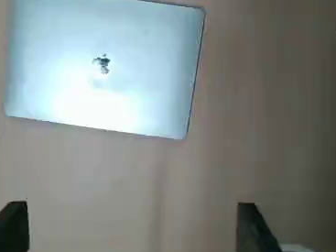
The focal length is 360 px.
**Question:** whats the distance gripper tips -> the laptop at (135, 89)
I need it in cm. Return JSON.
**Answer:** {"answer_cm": 43.3}

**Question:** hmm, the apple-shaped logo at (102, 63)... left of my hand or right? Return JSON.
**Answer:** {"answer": "left"}

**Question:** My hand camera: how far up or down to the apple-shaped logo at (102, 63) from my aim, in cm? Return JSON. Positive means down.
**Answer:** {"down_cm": -4.4}

